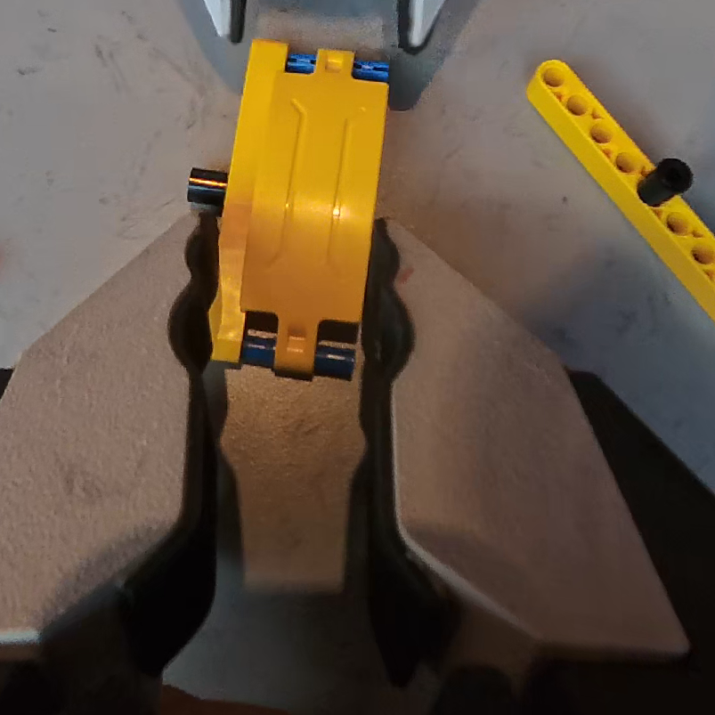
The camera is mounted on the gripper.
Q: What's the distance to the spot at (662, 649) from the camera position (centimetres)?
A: 6.8 centimetres.
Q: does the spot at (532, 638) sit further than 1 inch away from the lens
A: Yes.
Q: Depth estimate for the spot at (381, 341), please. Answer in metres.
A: 0.109 metres.
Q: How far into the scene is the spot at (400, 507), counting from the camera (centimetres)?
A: 7.8 centimetres.
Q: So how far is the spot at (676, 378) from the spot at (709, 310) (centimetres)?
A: 1.6 centimetres.
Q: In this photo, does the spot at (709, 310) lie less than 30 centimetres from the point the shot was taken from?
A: Yes.
